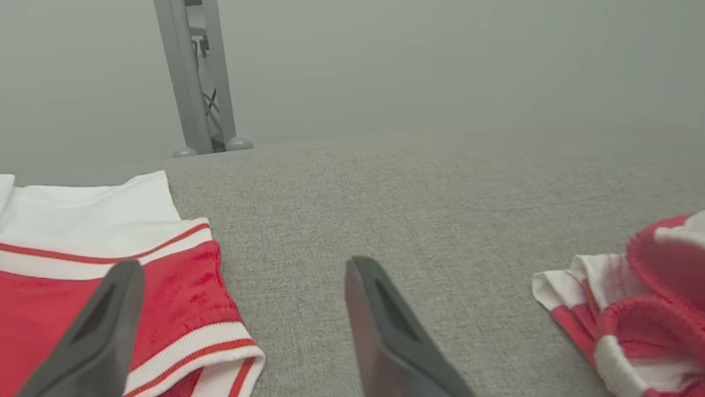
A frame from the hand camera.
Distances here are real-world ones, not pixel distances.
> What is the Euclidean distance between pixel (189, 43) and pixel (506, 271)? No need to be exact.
51 cm
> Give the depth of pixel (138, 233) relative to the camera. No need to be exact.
25 cm
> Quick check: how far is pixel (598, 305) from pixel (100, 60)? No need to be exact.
59 cm
